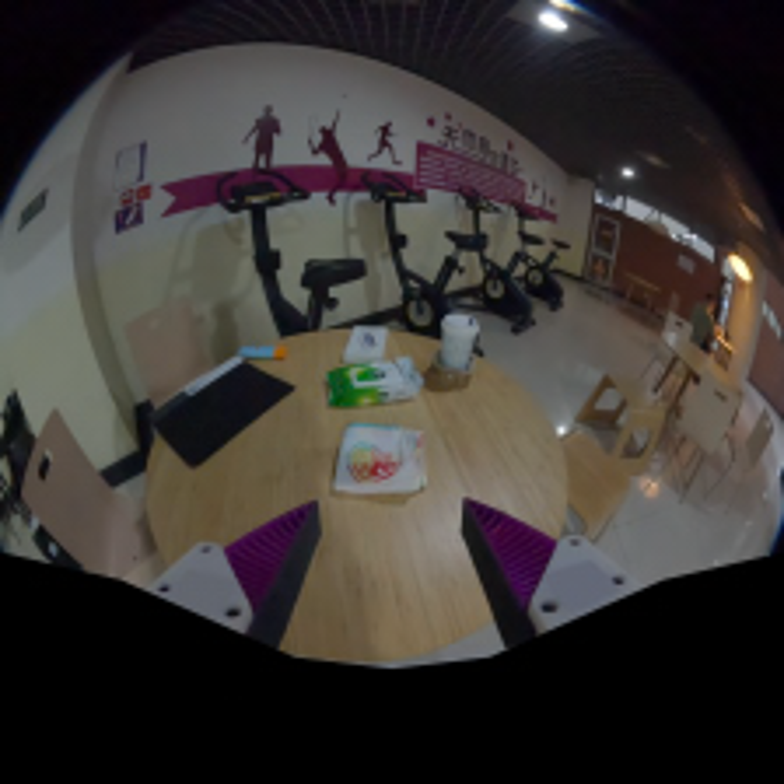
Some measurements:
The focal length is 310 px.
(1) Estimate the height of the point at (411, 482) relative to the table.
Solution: It's 1.7 cm up.
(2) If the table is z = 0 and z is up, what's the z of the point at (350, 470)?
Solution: It's 2.3 cm up.
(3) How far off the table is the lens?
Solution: The camera is at 42.3 cm.
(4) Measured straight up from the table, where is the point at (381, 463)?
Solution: Its height is 2.5 cm.
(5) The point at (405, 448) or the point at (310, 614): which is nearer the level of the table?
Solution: The point at (310, 614) is lower.
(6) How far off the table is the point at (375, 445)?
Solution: It's 3.0 cm up.
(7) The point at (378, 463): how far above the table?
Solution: It's 2.5 cm up.
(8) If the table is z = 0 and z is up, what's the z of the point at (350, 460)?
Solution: It's 2.4 cm up.
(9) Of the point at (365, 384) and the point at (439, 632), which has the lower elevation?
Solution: It's the point at (439, 632).
